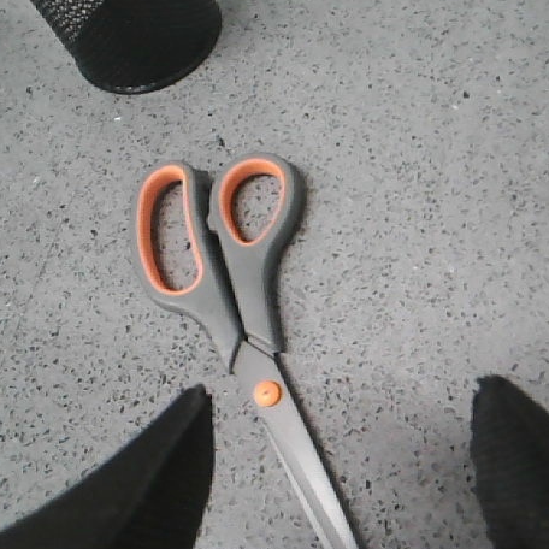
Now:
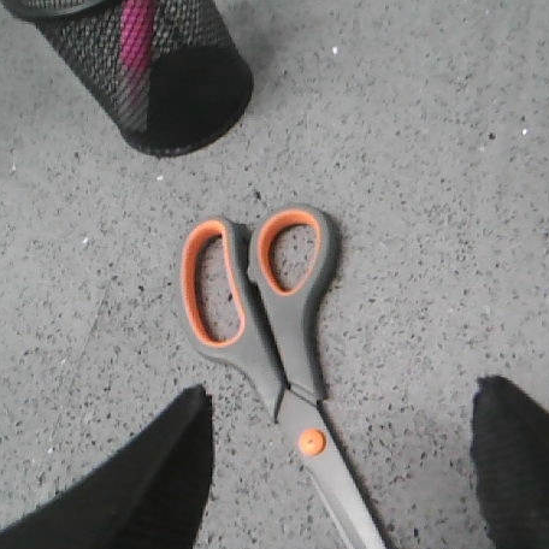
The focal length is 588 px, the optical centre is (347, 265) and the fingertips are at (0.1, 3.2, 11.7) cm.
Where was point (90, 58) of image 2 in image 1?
out of view
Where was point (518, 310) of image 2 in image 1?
[481, 270]
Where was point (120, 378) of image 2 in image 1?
[69, 323]
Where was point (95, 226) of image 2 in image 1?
[47, 166]
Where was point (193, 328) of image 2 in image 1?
[148, 275]
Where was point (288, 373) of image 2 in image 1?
[246, 324]
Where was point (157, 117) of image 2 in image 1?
[117, 54]
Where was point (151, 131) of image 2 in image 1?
[110, 68]
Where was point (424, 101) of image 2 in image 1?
[398, 55]
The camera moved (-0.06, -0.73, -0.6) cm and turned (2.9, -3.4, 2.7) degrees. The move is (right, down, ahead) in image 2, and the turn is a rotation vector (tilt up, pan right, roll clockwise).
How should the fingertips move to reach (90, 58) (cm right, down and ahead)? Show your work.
Match in image 1: out of view, so can't triangulate
Depth by eye ≈ 28.7 cm
Right of the camera ≈ -12.4 cm
Down from the camera ≈ -10.0 cm
From the fingertips = (right, down, depth) − fingertips = (-12.4, -10.0, 28.7) − (0.1, 3.2, 11.7) = (-12.5, -13.2, 17.0) cm
Would closing now pinch that exact spot? no
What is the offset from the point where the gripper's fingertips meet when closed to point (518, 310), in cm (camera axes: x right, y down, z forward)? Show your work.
Match in image 1: (481, 270)
Lens distortion: small
Without the rotation = (481, 270) rotated by (-2.9, 3.4, -2.7) degrees = (519, 293)
Parallax in y = 293 − 310 = -17 px
Pixels from centre = 293 − 265 = 28 px
Depth = (focal length × move down − pixels from centre × move ahead) / parallax = (588 × (-0.73) − 28 × (-0.6)) / (-17) = (-429.24 − (-16.8)) / (-17) = -412.44 / (-17) = 24.3 cm
Right of the camera = (x − centre x) × depth / focal length = (518 − 347) × 24.3 / 588 = 7.1 cm
Down from the camera = (y − centre y) × depth / focal length = (310 − 265) × 24.3 / 588 = 1.9 cm
From the fingertips = (right, down, depth) − fingertips = (7.1, 1.9, 24.3) − (0.1, 3.2, 11.7) = (7.0, -1.3, 12.6) cm
Would closing now pinch that exact spot? no
